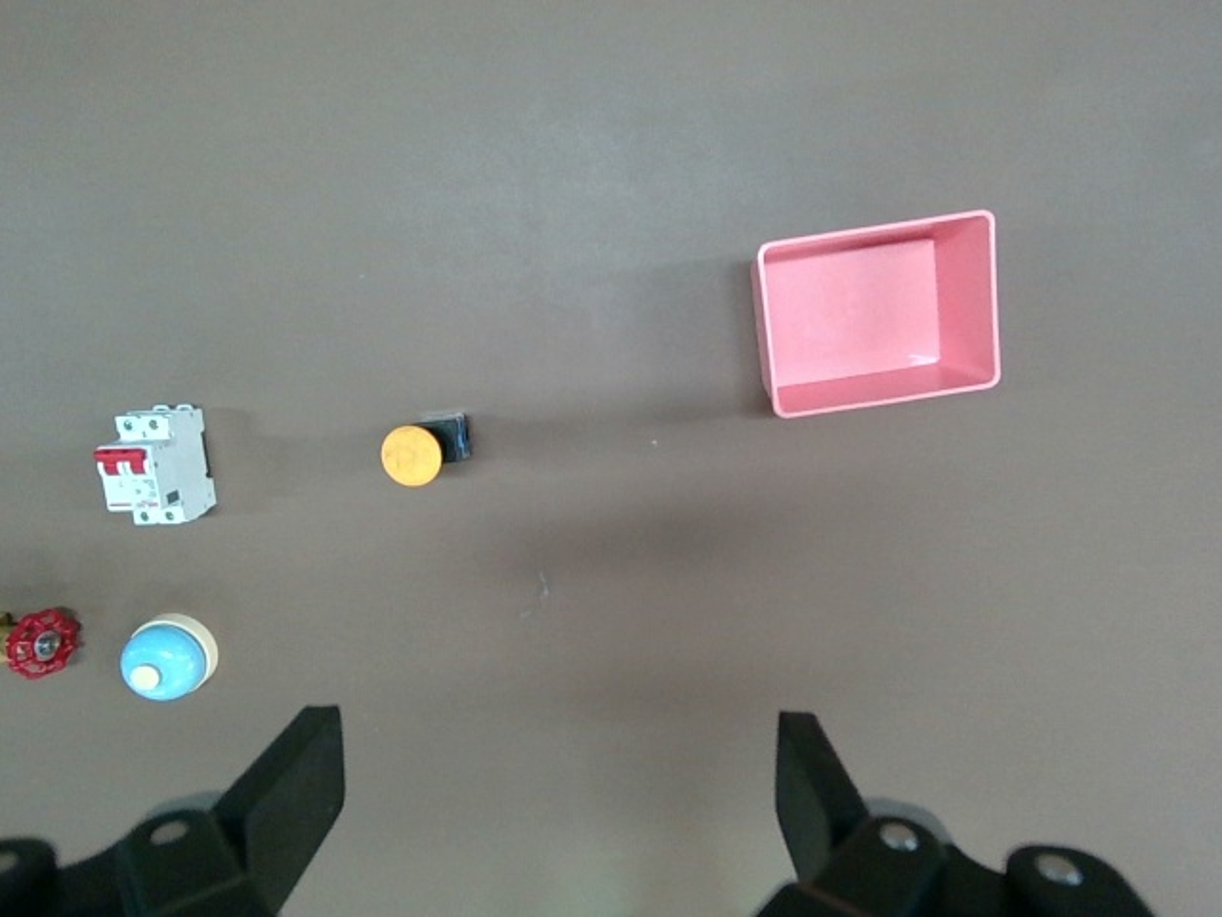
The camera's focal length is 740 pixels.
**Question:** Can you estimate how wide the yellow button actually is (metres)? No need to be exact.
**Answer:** ~0.04 m

